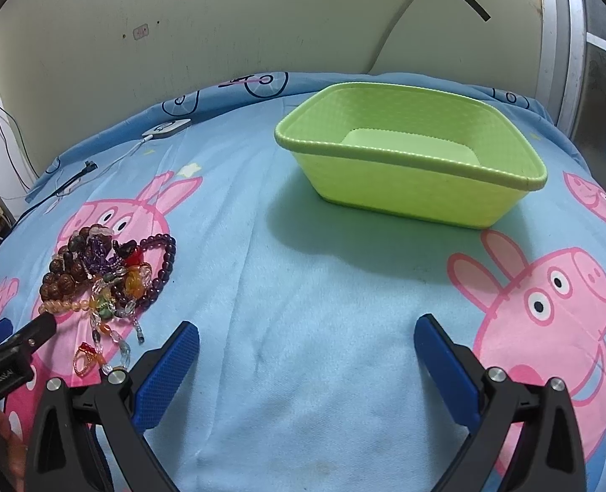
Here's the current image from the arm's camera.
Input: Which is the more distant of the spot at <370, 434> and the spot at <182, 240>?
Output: the spot at <182, 240>
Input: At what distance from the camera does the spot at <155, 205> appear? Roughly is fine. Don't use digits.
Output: two hundred eleven millimetres
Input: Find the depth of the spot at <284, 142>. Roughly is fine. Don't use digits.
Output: one hundred thirty-six millimetres
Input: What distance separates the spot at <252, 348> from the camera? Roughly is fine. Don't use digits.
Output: one hundred thirteen millimetres
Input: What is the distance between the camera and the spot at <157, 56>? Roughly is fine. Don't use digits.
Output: three hundred nine millimetres
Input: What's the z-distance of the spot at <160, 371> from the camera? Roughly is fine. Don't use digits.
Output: seventy-four millimetres
